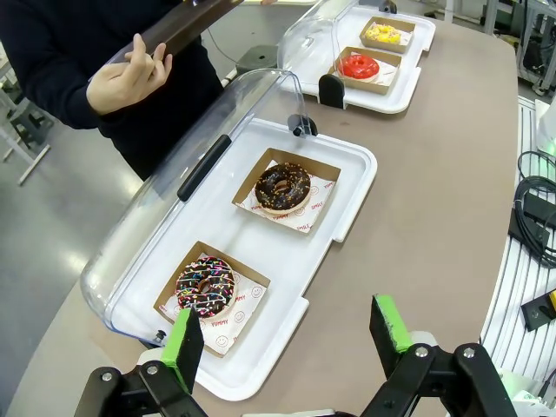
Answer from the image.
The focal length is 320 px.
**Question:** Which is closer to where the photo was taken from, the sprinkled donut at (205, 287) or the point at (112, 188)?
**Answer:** the sprinkled donut at (205, 287)

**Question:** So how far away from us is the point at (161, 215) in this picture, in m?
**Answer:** 0.346 m

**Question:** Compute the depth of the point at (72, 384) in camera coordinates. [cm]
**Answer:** 128.3 cm

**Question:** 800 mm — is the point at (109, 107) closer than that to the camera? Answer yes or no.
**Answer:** yes

